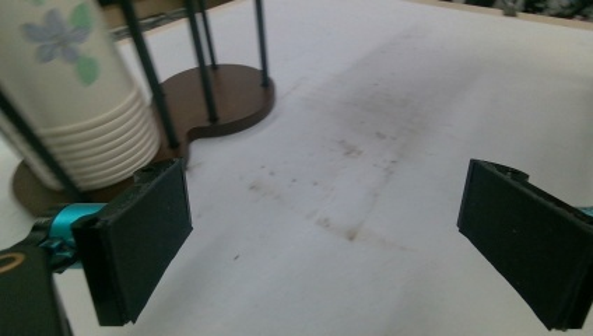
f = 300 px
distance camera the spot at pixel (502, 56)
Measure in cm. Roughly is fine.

35 cm

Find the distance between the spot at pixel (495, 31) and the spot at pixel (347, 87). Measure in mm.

277 mm

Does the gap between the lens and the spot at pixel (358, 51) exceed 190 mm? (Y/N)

Y

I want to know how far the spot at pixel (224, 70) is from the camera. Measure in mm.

294 mm

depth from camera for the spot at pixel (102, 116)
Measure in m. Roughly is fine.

0.16 m

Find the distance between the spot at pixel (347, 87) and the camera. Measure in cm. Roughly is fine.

29 cm

